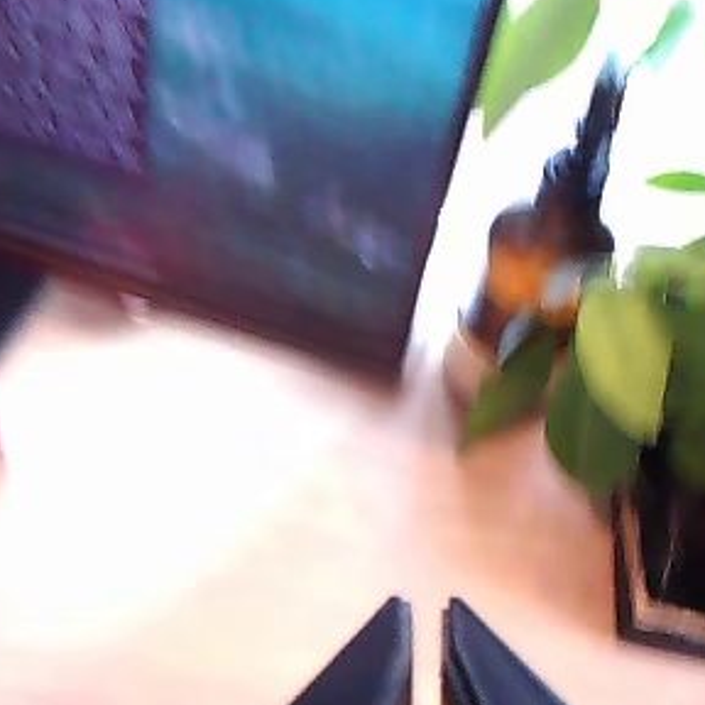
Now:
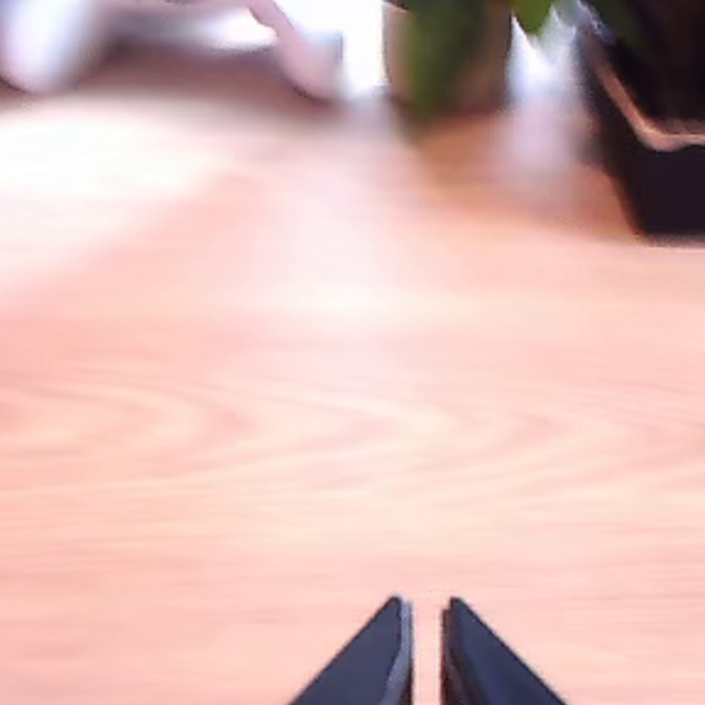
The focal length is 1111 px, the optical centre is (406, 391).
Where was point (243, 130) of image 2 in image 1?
[320, 406]
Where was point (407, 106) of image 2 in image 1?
[461, 404]
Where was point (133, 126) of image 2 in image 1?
[227, 381]
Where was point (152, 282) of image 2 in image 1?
[233, 629]
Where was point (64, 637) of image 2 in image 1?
out of view
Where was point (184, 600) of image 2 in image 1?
out of view
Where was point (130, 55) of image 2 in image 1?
hidden
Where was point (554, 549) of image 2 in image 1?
out of view
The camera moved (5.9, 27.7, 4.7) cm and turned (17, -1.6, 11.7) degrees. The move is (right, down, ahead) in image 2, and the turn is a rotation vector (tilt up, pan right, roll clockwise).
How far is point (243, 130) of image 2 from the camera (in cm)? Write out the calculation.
Same point in image 1: (320, 406)
Lens distortion: small
Without the rotation = (320, 406) rotated by (-17, 1.6, -11.7) degrees = (387, 760)
Shift in y = 760 − 130 = 630 px
Pixels from centre = 760 − 391 = 369 px
Depth = (focal length × move down − pixels from centre × move ahead) / shift = (1111 × 27.7 − 369 × 4.7) / 630 = (30774.7 − 1734.3) / 630 = 29040.4 / 630 = 46.1 cm
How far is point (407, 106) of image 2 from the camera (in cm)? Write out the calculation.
Same point in image 1: (461, 404)
Lens distortion: small
Without the rotation = (461, 404) rotated by (-17, 1.6, -11.7) degrees = (532, 727)
Shift in y = 727 − 106 = 621 px
Pixels from centre = 727 − 391 = 336 px
Depth = (focal length × move down − pixels from centre × move ahead) / shift = (1111 × 27.7 − 336 × 4.7) / 621 = (30774.7 − 1579.2) / 621 = 29195.5 / 621 = 47.0 cm
